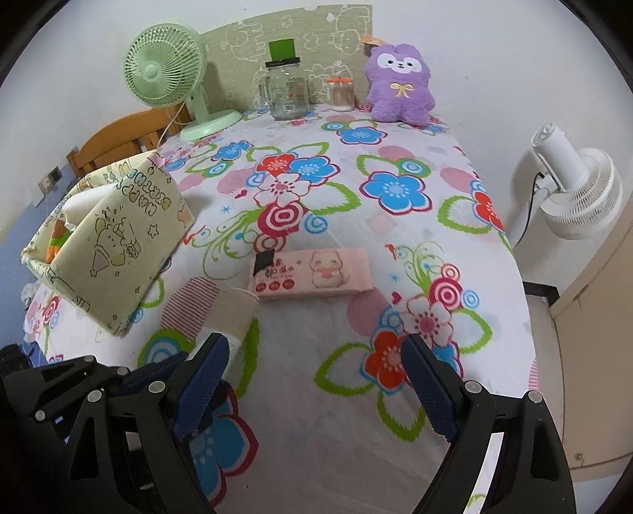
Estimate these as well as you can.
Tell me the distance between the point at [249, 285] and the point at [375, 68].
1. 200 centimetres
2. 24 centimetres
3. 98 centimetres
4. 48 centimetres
4
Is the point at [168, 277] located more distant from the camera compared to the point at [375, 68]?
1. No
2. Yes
1
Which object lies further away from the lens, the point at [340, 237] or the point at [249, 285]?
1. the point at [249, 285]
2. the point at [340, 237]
2
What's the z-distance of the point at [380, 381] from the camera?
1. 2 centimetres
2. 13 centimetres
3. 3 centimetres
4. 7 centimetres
2
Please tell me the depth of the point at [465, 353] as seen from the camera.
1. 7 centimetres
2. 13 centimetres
2
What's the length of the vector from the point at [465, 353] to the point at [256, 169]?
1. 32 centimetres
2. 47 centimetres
1
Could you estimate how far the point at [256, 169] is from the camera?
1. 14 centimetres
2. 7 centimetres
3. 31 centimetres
3
